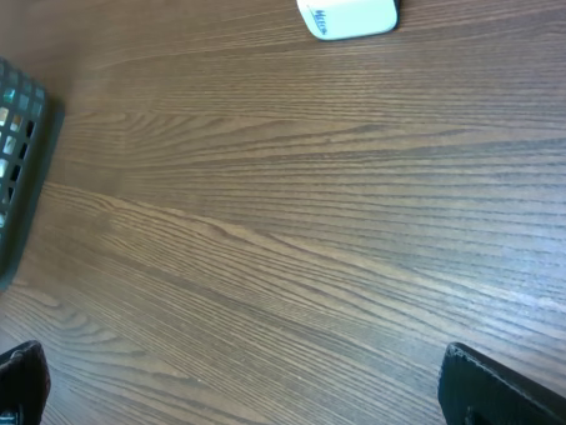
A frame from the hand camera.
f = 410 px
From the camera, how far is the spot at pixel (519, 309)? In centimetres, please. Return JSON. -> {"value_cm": 29.9}
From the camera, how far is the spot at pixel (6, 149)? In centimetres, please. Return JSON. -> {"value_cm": 56.5}
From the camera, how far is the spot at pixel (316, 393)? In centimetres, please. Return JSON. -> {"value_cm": 34.7}
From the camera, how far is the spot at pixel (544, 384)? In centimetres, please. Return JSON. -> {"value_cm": 28.2}
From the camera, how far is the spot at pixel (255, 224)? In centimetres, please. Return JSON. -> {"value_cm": 41.9}
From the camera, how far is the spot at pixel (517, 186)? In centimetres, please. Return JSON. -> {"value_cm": 31.9}
